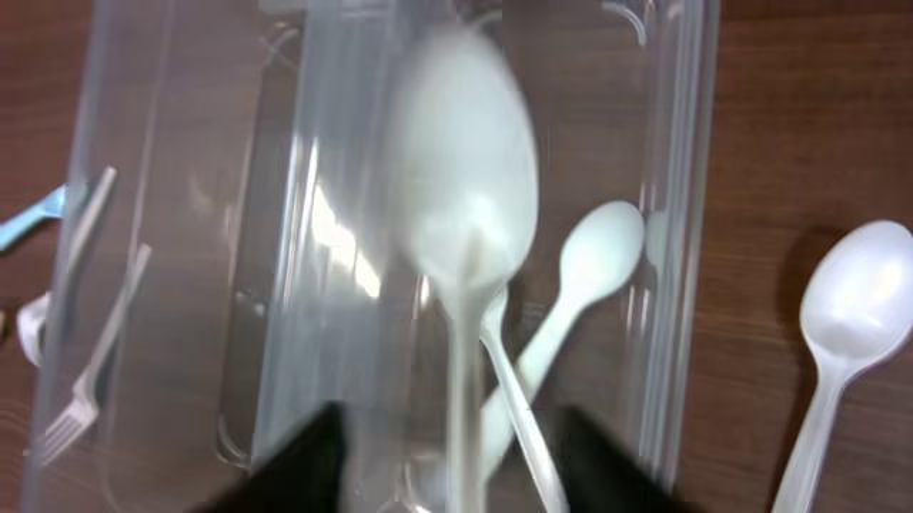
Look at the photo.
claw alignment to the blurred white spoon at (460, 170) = right: 3 mm, up: 7 mm
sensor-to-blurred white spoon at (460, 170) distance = 258 mm
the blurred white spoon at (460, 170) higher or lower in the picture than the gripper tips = higher
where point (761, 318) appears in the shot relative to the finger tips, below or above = above
